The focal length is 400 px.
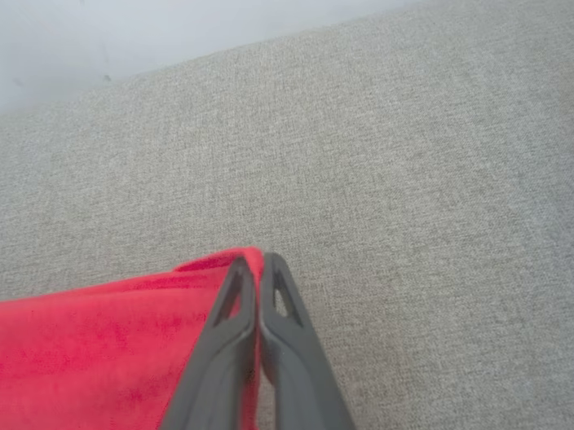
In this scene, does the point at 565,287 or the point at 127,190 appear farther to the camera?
the point at 127,190

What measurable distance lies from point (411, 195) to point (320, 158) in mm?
47

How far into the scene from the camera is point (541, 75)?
206 millimetres

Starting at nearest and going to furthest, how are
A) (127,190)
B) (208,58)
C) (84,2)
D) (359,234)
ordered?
(359,234) < (127,190) < (208,58) < (84,2)

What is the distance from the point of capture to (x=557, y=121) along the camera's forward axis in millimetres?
189

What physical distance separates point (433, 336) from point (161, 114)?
189mm

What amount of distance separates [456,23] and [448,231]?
0.143 metres

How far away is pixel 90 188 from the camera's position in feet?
0.695

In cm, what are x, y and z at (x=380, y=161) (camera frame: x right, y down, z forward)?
(4.3, -2.4, 19.0)

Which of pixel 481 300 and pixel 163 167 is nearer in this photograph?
pixel 481 300

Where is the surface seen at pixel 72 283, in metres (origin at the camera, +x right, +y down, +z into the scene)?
(-0.099, 0.032, 0.178)

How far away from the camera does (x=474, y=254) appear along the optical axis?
159mm

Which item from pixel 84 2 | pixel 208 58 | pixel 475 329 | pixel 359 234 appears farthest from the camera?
pixel 84 2

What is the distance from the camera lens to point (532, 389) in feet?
0.434

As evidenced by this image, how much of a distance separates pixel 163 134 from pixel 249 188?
0.229 ft

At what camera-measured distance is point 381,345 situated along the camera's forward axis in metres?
0.146

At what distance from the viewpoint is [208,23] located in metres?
0.387

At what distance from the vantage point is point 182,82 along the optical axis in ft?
0.840

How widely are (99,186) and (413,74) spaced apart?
17.6 centimetres

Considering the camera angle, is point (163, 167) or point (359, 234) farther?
point (163, 167)

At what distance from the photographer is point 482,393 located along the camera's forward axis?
0.438ft

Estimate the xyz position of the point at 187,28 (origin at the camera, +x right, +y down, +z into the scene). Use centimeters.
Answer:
(-9.3, -17.4, 38.8)

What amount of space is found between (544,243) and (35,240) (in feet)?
0.759
